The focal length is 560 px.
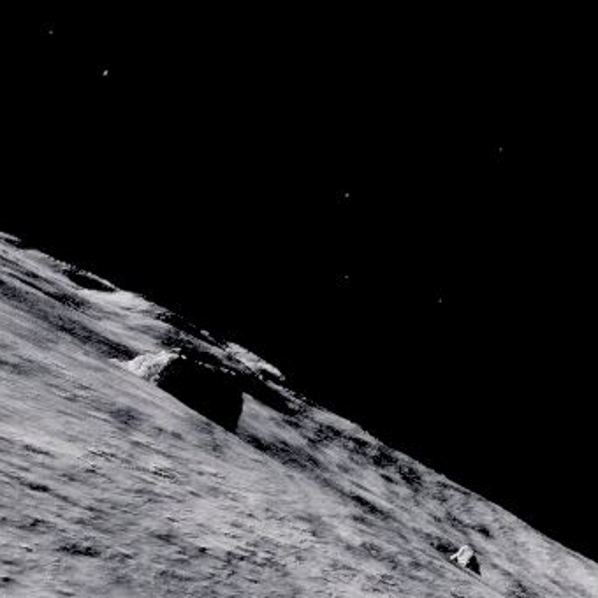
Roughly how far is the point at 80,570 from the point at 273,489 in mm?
23955

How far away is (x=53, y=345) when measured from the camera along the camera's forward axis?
40.6 metres

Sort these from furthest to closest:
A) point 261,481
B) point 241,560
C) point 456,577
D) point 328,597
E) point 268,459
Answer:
point 268,459
point 456,577
point 261,481
point 328,597
point 241,560

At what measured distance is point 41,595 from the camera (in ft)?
27.2

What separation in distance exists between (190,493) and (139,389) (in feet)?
78.0

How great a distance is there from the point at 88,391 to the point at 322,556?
53.4ft

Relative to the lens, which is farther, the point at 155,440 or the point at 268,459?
the point at 268,459

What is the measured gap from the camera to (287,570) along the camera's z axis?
60.1ft

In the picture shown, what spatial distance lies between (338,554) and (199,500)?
311 inches

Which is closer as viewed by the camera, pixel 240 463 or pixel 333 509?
pixel 240 463

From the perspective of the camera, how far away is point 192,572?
13.2m

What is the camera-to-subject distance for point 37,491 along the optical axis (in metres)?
12.4

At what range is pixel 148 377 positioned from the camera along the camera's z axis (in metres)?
57.3

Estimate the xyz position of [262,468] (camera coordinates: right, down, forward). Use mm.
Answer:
(-2718, 11915, 38470)

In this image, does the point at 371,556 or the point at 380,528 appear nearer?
the point at 371,556

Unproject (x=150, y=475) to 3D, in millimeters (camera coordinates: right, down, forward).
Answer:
(-5700, 6798, 20337)

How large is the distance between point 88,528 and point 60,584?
3216 millimetres

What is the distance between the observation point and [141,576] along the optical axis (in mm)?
11294

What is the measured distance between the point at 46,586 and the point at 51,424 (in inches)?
465

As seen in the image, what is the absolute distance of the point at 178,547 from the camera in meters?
14.4

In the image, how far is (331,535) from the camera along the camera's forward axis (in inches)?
1134

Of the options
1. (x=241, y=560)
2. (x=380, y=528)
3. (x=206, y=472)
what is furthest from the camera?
(x=380, y=528)

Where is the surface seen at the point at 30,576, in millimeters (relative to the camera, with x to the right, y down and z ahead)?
(-4567, 4761, 8661)
